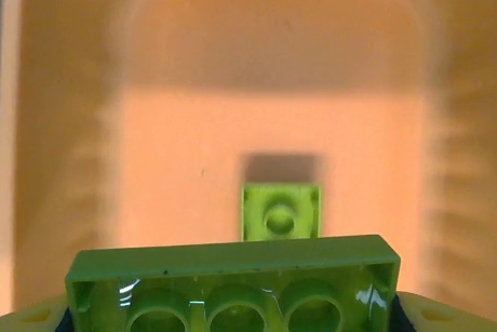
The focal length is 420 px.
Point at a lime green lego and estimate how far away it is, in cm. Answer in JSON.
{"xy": [190, 321], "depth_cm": 8.2}
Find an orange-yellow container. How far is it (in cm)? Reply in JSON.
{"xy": [368, 48], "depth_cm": 17.6}
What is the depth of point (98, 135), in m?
0.170
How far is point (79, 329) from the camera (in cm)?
7.8
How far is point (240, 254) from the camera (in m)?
0.081
